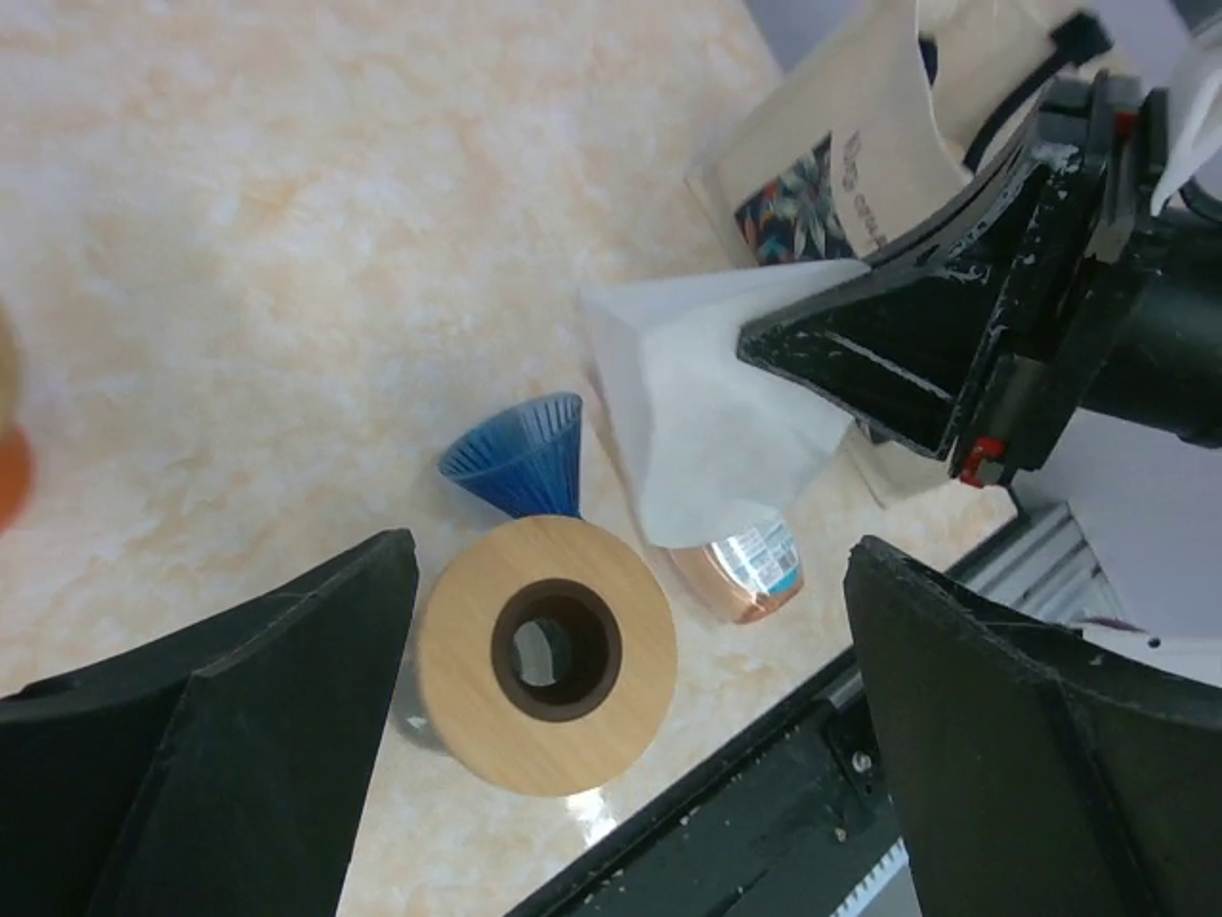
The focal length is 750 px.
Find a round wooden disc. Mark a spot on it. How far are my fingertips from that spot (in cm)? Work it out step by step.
Where the fingertips would meet: at (625, 556), depth: about 14.9 cm
Round wooden disc: at (527, 753), depth: about 30.7 cm
Ahead = object depth - fingertip depth = 30.7 - 14.9 = 15.8 cm
Right of the fingertips: about -3.9 cm
Down from the fingertips: about 10.2 cm
Straight-line distance = sqrt(ahead^2 + right^2 + down^2) = sqrt(15.8^2 + (-3.9)^2 + 10.2^2) = 19.2 cm
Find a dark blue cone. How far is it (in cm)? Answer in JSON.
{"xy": [520, 459], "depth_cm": 41.9}
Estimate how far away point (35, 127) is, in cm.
42.3
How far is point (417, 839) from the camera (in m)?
0.407
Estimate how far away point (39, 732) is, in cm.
5.6
